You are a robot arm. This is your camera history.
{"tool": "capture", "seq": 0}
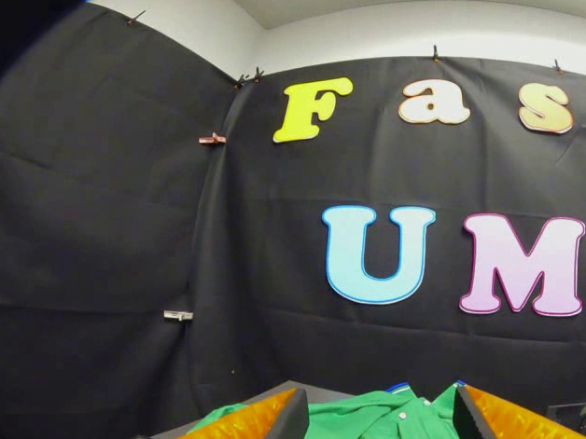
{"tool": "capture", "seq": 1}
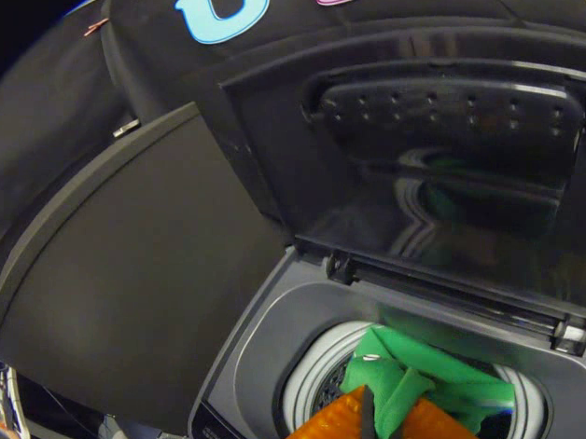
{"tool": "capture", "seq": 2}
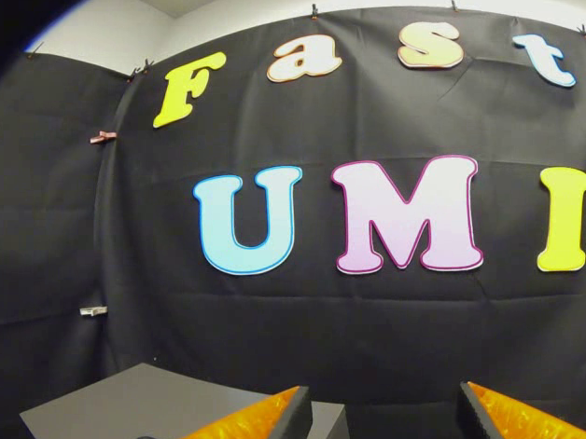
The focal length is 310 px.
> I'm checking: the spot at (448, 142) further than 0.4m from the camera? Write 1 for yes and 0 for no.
1
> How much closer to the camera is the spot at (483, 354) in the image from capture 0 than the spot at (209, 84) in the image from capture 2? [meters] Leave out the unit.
0.336
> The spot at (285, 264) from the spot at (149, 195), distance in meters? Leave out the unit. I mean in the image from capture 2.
0.591
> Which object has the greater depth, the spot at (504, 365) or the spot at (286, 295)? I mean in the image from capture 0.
spot at (286, 295)
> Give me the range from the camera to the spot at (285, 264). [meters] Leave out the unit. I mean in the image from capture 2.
0.800
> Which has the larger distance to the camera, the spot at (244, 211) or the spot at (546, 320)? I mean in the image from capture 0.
spot at (244, 211)
